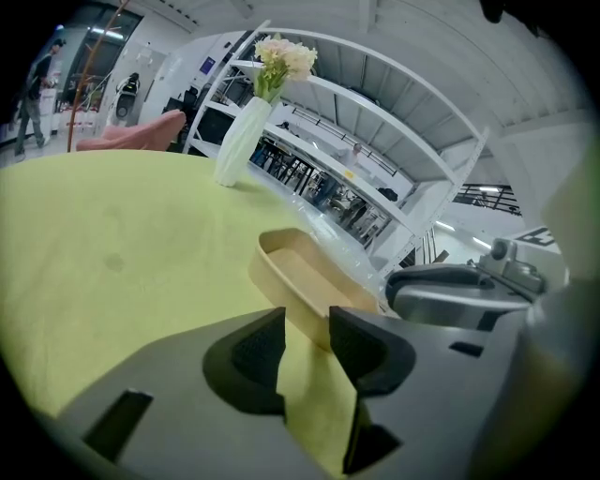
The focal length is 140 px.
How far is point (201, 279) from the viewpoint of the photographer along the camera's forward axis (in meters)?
0.114

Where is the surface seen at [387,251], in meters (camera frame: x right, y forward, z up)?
(0.802, 1.210, -0.116)

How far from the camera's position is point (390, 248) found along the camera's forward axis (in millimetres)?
1197

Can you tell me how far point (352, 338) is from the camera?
6.6 centimetres

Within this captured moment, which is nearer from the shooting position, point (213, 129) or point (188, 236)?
point (188, 236)

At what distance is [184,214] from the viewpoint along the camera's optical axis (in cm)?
16.0

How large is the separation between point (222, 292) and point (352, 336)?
0.376 ft

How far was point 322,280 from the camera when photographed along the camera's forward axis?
0.220 m

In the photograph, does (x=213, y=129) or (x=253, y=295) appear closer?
(x=253, y=295)

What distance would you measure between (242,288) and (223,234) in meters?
0.085

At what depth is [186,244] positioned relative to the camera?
0.429 feet

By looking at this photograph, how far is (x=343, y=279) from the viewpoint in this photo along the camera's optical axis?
0.213m

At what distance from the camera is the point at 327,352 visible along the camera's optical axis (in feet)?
0.395

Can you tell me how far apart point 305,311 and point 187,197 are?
242 mm

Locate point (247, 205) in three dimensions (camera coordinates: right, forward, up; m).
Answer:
(-0.116, 0.289, 0.072)

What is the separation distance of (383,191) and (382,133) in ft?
1.486

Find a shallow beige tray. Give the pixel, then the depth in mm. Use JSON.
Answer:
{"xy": [308, 280], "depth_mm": 204}

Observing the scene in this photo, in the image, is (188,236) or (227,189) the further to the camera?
(227,189)
